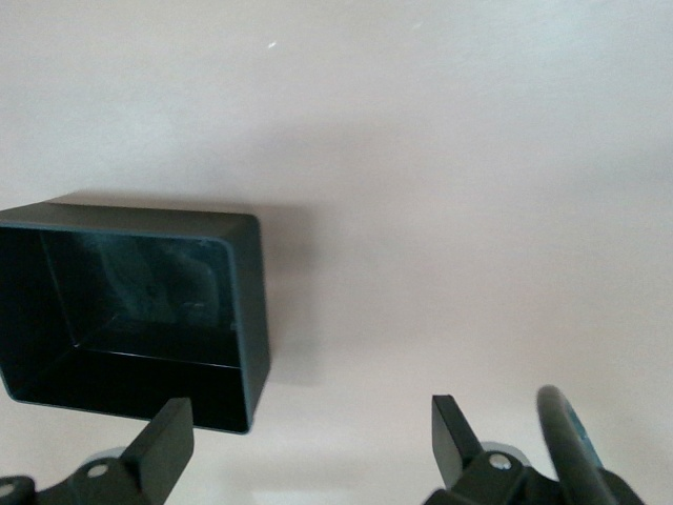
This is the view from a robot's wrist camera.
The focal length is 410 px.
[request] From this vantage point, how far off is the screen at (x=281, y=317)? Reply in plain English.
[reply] I don't see the screen anywhere in the frame.
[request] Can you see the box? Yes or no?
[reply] yes
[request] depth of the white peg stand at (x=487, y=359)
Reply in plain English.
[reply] I don't see any white peg stand in this image.
